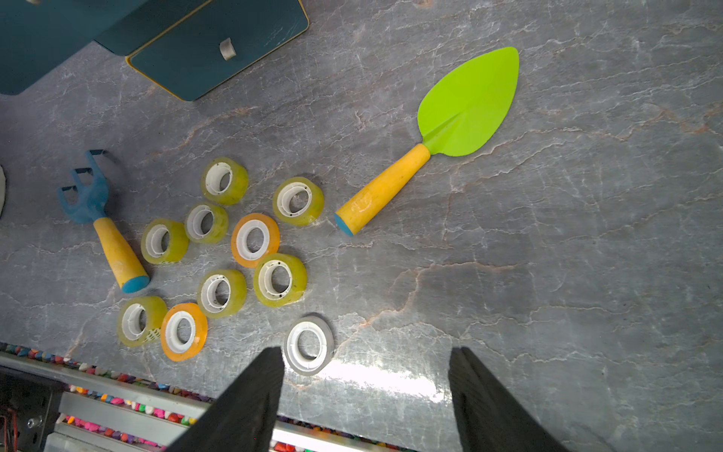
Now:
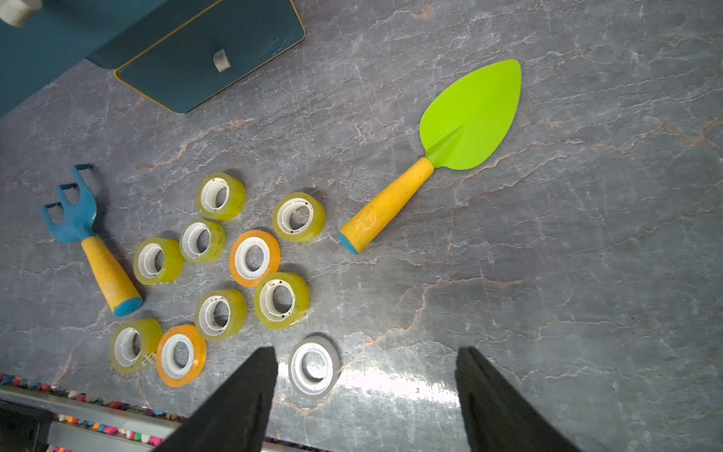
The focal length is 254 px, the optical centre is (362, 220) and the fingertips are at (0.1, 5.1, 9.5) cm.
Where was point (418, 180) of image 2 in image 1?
[415, 166]
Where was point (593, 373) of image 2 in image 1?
[583, 357]
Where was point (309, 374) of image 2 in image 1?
[304, 352]
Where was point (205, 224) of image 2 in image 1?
[209, 207]
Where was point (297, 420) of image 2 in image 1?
[292, 396]
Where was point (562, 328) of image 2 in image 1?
[553, 313]
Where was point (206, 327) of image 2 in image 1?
[207, 304]
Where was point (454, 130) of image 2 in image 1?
[451, 118]
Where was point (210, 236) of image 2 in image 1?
[214, 218]
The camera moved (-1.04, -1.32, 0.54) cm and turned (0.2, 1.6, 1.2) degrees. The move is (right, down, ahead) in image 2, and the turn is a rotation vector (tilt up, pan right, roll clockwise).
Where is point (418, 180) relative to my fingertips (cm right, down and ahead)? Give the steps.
Match in image 1: (415, 166)
Lens distortion: small
Corrected for the turn = (415, 166) rotated by (-0.2, -1.6, -1.2) degrees = (406, 166)
Parallax in y = 166 - 180 = -14 px
Pixels from centre = 166 - 220 = -54 px
Depth = (focal length * move down - pixels from centre * move ahead) / parallax = (254 * (-1.32) - (-54) * 0.54) / (-14) = (-335.28 - (-29.16)) / (-14) = -306.12 / (-14) = 21.9 cm
Right of the camera ≈ 4.9 cm
Down from the camera ≈ -3.2 cm
Offset = (right, down, depth) - fingertips = (4.9, -3.2, 21.9) - (0.1, 5.1, 9.5) = (4.8, -8.3, 12.4) cm
Is that point where the fingertips would close? no
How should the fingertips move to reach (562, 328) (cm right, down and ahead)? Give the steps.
Match in image 1: (553, 313)
Lens distortion: small
Corrected for the turn = (553, 313) rotated by (-0.2, -1.6, -1.2) degrees = (544, 308)
Parallax in y = 308 - 328 = -20 px
Pixels from centre = 308 - 220 = 88 px
Depth = (focal length * move down - pixels from centre * move ahead) / parallax = (254 * (-1.32) - 88 * 0.54) / (-20) = (-335.28 - 47.52) / (-20) = -382.8 / (-20) = 19.1 cm
Right of the camera ≈ 15.0 cm
Down from the camera ≈ 7.6 cm
Offset = (right, down, depth) - fingertips = (15.0, 7.6, 19.1) - (0.1, 5.1, 9.5) = (14.9, 2.5, 9.6) cm
Is that point where the fingertips would close? no
